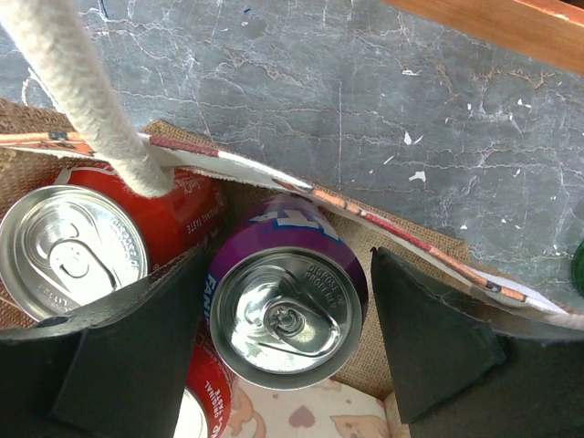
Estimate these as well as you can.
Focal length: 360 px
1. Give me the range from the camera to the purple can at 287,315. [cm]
12.1
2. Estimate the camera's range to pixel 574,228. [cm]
23.3
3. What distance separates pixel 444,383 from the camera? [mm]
82
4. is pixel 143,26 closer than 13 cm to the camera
No.
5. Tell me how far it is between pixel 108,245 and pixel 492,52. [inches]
9.2
